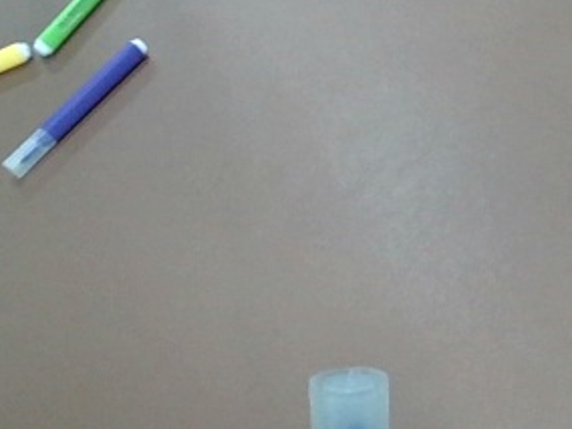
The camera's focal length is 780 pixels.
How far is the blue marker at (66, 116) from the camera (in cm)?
55.2
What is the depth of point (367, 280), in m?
0.43
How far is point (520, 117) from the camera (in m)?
0.47
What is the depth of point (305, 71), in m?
0.54
